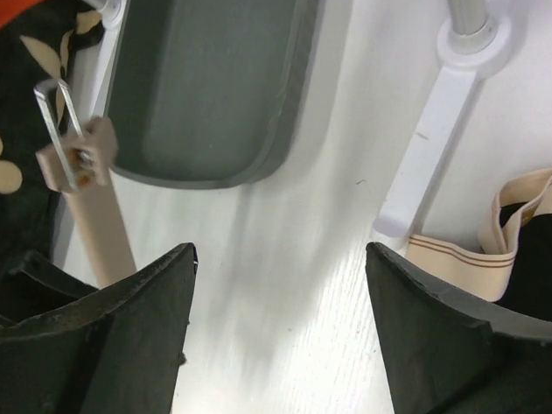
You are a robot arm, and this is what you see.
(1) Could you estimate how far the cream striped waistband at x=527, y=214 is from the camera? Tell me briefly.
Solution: 0.261 m.
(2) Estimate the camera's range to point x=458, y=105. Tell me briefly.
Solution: The camera is 0.303 m from point x=458, y=105.
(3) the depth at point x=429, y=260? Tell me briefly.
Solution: About 0.299 m.
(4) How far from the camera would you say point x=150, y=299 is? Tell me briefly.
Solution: Roughly 0.098 m.
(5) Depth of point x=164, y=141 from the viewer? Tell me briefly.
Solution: Close to 0.492 m.
